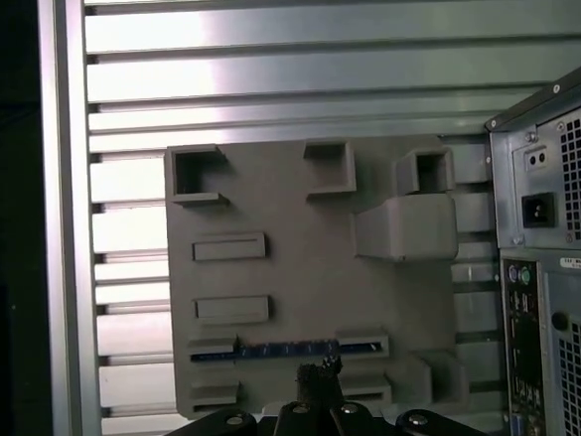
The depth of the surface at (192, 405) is 11 in.
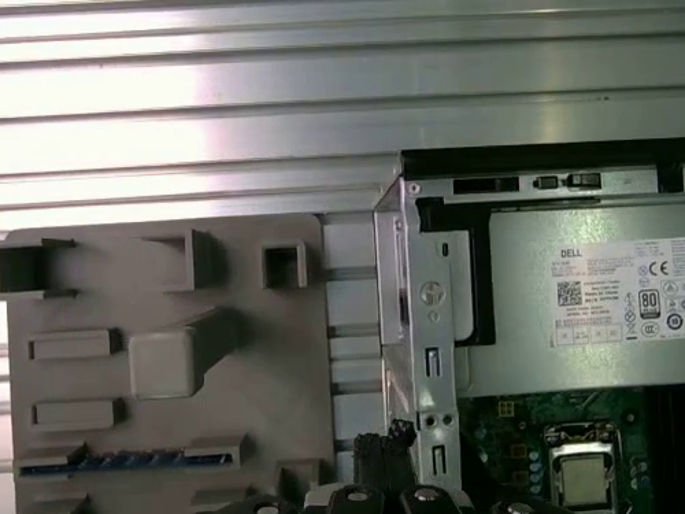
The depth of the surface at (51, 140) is 15 in.
